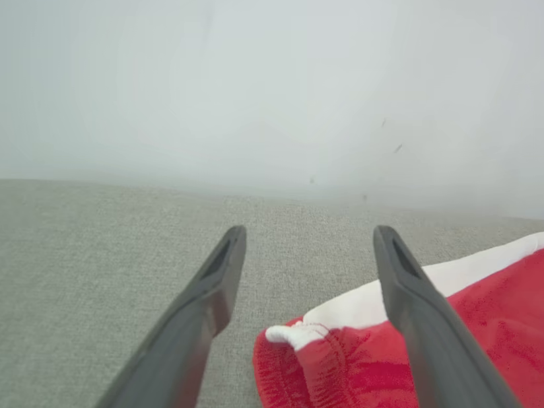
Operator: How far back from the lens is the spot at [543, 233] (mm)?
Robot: 255 mm.
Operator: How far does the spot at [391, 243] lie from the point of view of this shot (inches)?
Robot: Its depth is about 3.6 in.
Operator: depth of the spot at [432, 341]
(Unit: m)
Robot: It's 0.063 m away.
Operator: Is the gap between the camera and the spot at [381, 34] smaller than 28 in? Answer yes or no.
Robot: yes
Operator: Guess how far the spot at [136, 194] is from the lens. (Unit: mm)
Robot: The spot at [136, 194] sits about 315 mm away.
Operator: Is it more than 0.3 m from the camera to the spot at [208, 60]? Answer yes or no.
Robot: yes
